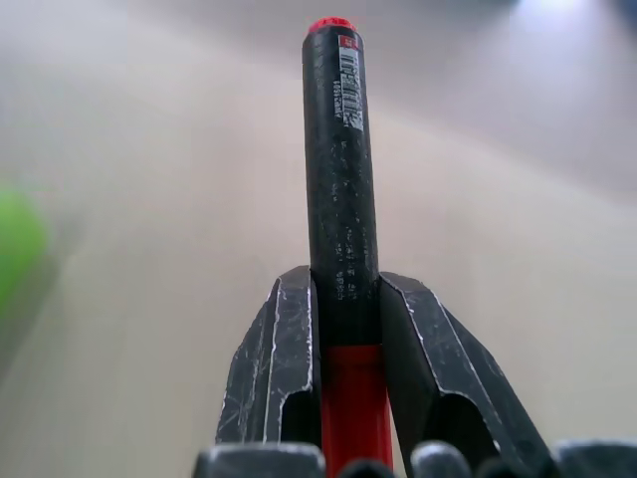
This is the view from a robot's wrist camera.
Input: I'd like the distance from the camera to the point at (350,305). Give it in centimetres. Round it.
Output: 9cm
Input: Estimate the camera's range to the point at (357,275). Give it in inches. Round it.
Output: 3in
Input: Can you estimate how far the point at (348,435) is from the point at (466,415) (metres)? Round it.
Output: 0.03m
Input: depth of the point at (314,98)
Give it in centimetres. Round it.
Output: 10cm
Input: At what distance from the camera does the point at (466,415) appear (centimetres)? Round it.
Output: 6cm
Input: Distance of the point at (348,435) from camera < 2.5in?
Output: no
